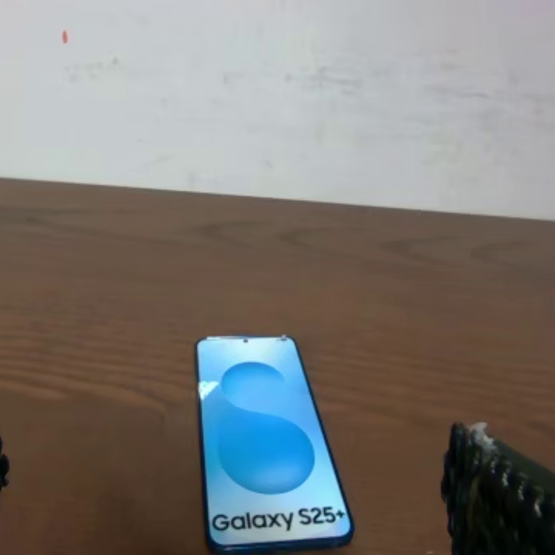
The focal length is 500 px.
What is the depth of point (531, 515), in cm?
7.5
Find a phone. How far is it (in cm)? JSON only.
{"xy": [276, 507], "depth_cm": 25.7}
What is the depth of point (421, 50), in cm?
52.1
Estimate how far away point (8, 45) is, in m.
0.543
